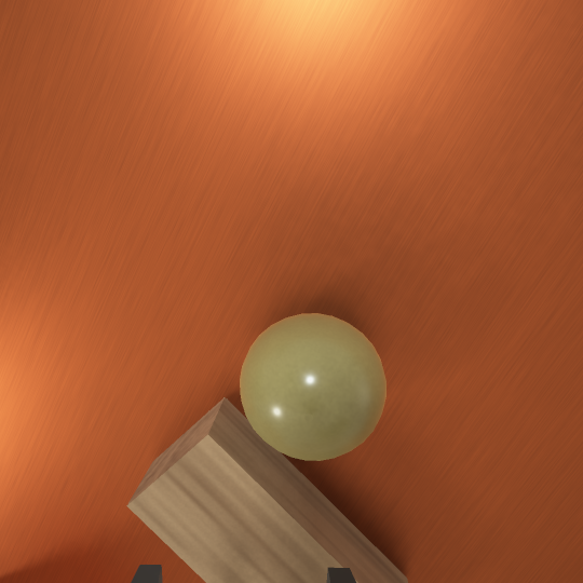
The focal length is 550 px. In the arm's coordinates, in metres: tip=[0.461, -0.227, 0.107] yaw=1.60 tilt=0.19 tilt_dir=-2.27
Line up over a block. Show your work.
Block: pixel (248, 511)
Spot straight below the gripper: (278, 413)
Error right in the picture ≈ -0.009 m
Error up in the picture ≈ -0.037 m
Picture right, in the arm's axes = (cos(yaw), sin(yaw)) = (cos(1.60), sin(1.60)) = (-0.029, 1.000)
Picture up, in the arm's axes = (-sin(yaw), cos(yaw)) = (-1.000, -0.029)
Move = error right · picture right + error up · picture up = -0.009 · (-0.029, 1.000) + (-0.037) · (-1.000, -0.029) = (0.037, -0.008) m
New position = tip + move = (0.461, -0.227) + (0.037, -0.008) = (0.498, -0.235) m
Distance to move = √(0.037² + (-0.008)²) = 0.038 m
Lined up before the move (within 0.02 m)? 0.038 ≥ 0.02, so no
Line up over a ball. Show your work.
Ball: pixel (313, 387)
Spot straight below the gripper: (278, 413)
Error right in the picture ≈ 0.008 m
Error up in the picture ≈ 0.008 m
Picture right, in the arm's axes = (cos(yaw), sin(yaw)) = (cos(1.60), sin(1.60)) = (-0.029, 1.000)
Picture up, in the arm's axes = (-sin(yaw), cos(yaw)) = (-1.000, -0.029)
Move = error right · picture right + error up · picture up = 0.008 · (-0.029, 1.000) + 0.008 · (-1.000, -0.029) = (-0.008, 0.008) m
New position = tip + move = (0.461, -0.227) + (-0.008, 0.008) = (0.453, -0.219) m
Distance to move = √((-0.008)² + 0.008²) = 0.011 m
Lined up before the move (within 0.02 m)? 0.011 < 0.02, so yes
